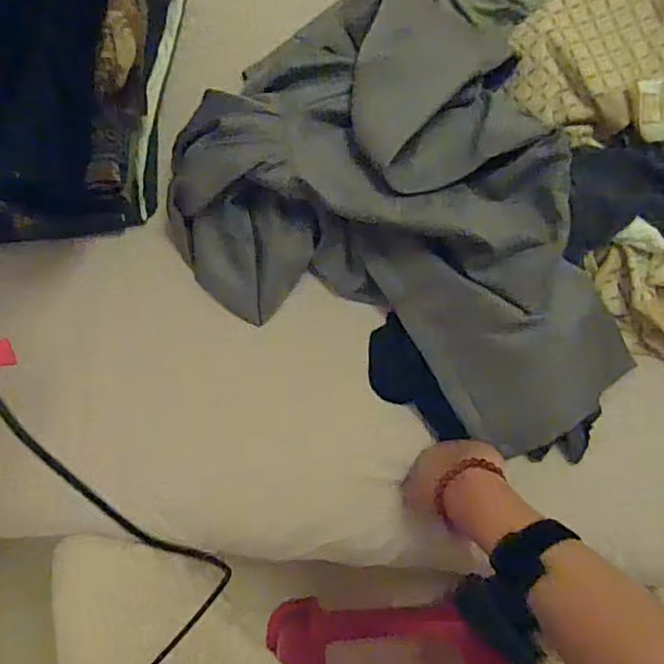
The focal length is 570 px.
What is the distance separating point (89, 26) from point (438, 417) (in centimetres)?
48.3

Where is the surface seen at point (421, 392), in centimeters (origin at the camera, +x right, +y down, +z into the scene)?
(8.9, 6.0, 58.0)

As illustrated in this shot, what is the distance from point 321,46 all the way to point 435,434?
1.425 ft

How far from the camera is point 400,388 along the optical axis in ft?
1.921

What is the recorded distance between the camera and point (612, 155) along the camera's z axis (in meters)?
0.557

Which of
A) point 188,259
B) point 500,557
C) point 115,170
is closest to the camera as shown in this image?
point 500,557

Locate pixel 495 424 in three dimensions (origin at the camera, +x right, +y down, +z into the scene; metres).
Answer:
(0.158, 0.088, 0.561)

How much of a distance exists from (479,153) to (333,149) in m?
0.134

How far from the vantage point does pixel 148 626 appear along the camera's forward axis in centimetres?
52.9

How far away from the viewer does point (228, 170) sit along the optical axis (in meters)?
0.542

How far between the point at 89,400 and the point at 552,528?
448 mm

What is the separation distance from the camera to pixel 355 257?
0.576 metres

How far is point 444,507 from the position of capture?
1.553ft

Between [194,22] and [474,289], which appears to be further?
[194,22]

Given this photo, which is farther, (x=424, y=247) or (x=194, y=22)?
(x=194, y=22)

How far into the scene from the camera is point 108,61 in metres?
0.517

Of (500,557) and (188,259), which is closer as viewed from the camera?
(500,557)

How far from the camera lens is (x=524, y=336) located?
537 millimetres

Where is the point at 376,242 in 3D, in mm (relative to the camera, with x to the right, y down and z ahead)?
(43, -90, 564)

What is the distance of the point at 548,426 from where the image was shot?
21.77 inches

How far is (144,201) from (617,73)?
0.504 m

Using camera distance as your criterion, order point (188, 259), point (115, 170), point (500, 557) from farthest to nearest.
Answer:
1. point (188, 259)
2. point (115, 170)
3. point (500, 557)

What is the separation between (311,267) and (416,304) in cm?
11.4
